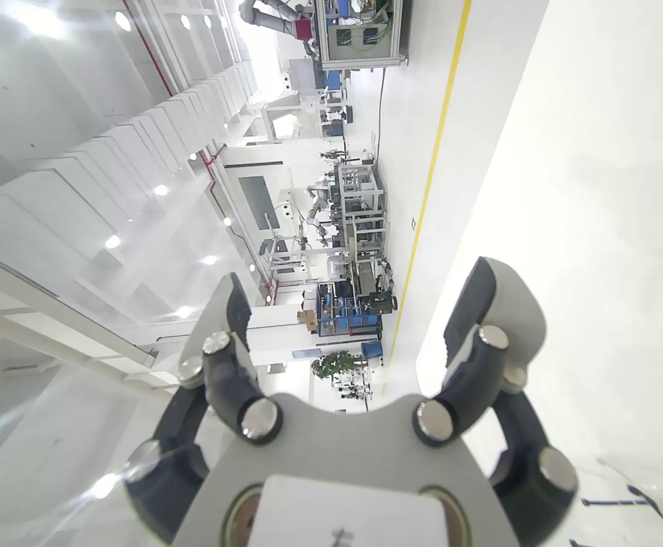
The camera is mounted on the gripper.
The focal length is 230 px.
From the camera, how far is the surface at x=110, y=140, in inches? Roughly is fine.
116 in.
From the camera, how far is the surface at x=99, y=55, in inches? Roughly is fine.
135 in.
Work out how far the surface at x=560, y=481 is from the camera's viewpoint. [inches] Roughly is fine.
2 in.
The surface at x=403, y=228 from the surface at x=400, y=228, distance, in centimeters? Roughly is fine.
15 cm.
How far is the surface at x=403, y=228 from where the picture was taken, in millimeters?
3325 mm.
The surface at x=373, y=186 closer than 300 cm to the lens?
No.
